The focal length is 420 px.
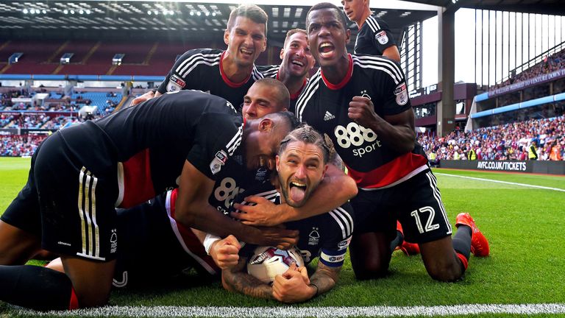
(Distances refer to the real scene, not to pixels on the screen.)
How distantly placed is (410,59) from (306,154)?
2103 inches

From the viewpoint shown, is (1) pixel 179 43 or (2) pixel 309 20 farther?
(1) pixel 179 43

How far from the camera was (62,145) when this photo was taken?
8.22 ft

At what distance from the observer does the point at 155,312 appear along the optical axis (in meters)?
2.40

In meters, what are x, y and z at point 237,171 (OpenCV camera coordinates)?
(-0.30, 0.08, 2.80)

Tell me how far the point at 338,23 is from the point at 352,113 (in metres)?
0.81

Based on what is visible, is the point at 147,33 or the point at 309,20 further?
the point at 147,33

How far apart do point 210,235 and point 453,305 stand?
1557mm

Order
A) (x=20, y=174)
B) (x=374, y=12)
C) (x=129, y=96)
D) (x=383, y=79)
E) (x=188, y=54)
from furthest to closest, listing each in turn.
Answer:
(x=129, y=96), (x=374, y=12), (x=20, y=174), (x=188, y=54), (x=383, y=79)

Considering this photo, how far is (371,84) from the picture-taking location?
3342 mm

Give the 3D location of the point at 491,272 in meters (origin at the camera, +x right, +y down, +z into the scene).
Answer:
(1.70, 0.92, 3.43)

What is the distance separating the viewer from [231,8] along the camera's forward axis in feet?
122

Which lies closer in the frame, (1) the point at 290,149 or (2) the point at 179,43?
(1) the point at 290,149

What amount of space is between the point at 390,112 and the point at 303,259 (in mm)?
1332

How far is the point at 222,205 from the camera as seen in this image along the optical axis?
110 inches

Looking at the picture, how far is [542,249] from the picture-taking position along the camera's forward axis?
429 cm

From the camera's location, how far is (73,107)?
4744cm

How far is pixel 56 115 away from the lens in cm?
4716

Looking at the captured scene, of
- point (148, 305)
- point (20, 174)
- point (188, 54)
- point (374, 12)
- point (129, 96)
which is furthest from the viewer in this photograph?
point (129, 96)

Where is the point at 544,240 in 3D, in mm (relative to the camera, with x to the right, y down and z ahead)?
(2962, 921, 4777)

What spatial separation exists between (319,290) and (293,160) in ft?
2.89

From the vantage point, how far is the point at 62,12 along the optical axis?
4162 cm

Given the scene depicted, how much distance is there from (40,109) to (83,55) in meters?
8.71
